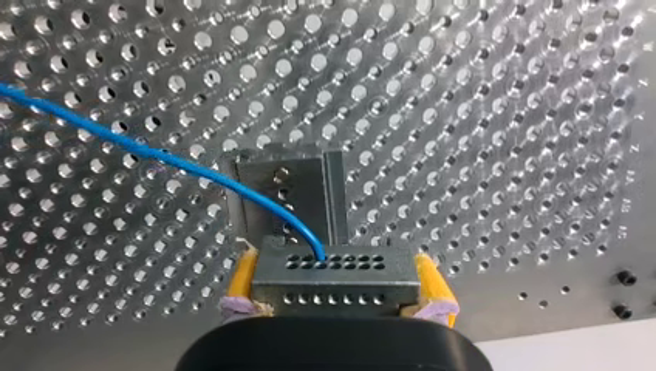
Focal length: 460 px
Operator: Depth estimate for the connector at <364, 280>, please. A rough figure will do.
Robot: 12 centimeters
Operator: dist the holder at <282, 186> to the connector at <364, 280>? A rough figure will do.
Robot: 6 centimeters
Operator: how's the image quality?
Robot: A bit soft and low-res, but well lit.
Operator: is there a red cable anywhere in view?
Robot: No, there's no red cable in view.
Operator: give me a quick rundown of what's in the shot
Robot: A gripper with yellow-orange fingers is around a grey metal block with rows of holes, and a blue cable runs to the block from the left. Behind it is a big metal plate full of holes with a dark metal bracket-like piece on it. A black rounded part sits at the bottom edge.
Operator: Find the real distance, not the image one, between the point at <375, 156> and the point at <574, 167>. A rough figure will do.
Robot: 13 centimeters
